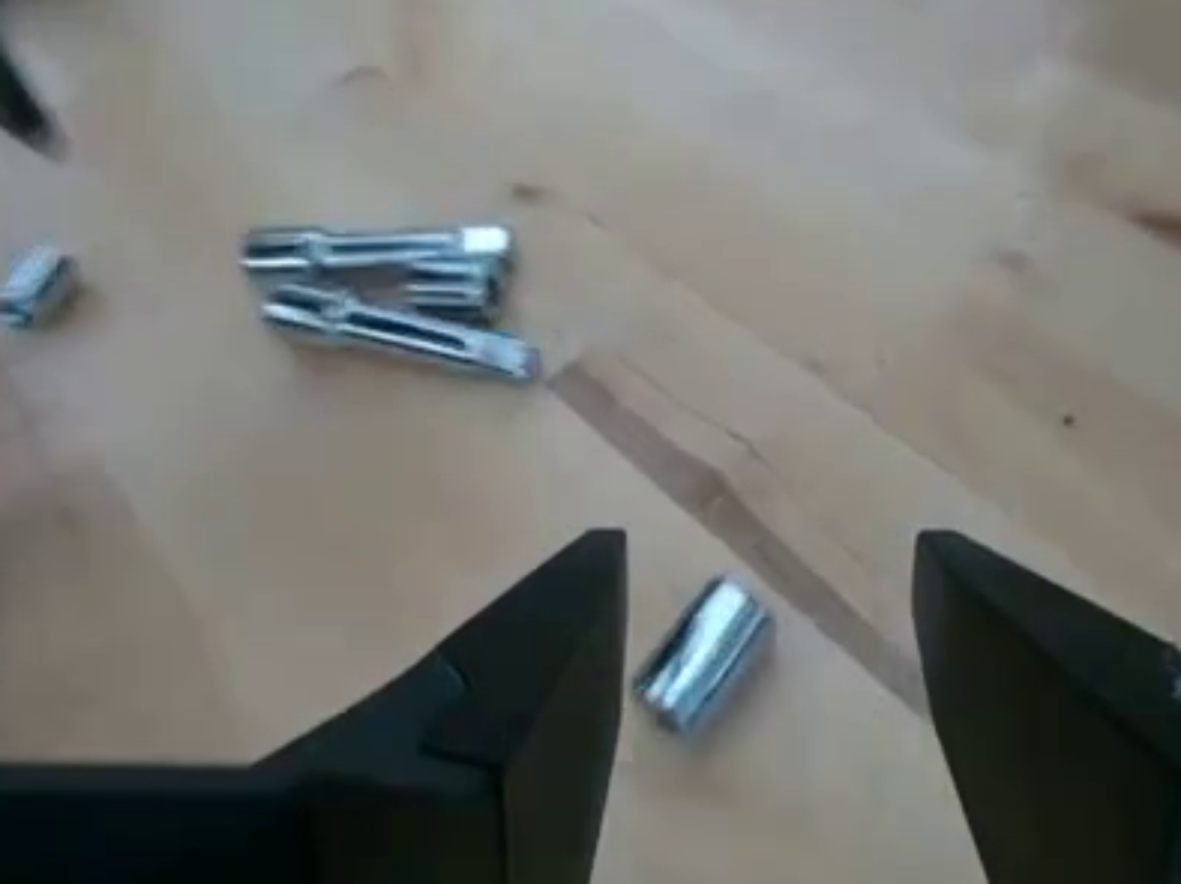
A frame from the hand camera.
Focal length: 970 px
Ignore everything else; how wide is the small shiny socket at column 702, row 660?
About 15 millimetres.

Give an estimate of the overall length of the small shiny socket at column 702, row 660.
About 28 millimetres.

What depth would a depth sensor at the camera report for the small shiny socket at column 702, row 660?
About 173 millimetres.

